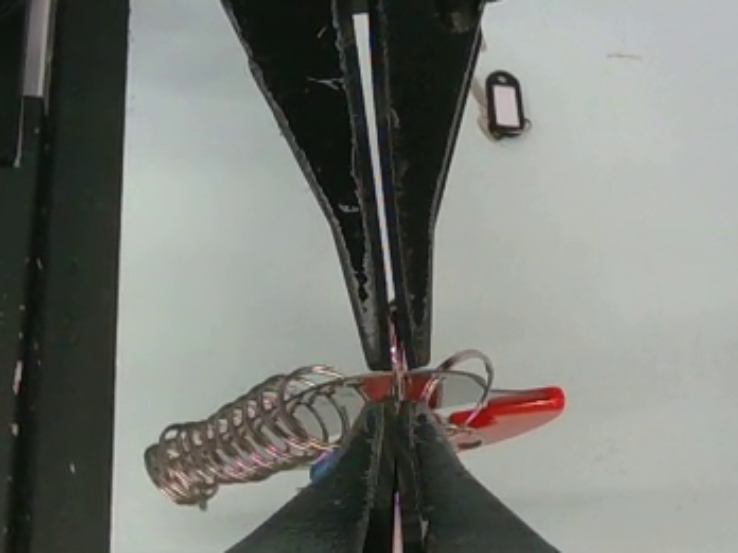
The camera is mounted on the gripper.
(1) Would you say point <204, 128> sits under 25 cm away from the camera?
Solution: nope
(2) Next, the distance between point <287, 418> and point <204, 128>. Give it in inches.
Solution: ~11.6 in
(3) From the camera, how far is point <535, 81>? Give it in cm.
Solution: ~52.4 cm
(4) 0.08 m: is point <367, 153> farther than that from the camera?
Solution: yep
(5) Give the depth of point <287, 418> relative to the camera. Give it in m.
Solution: ~0.195 m
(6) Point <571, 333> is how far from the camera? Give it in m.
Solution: ~0.462 m
